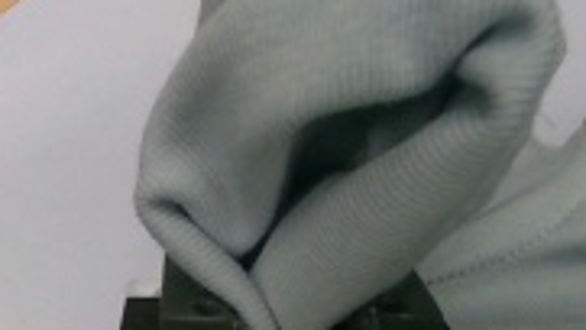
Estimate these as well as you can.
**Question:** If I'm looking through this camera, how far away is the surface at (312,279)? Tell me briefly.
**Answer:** Approximately 8.5 centimetres.

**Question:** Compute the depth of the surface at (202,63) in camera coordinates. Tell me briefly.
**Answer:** Estimated at 8.1 centimetres.

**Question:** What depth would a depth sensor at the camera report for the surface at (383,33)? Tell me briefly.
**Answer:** Somewhere near 7.4 centimetres.

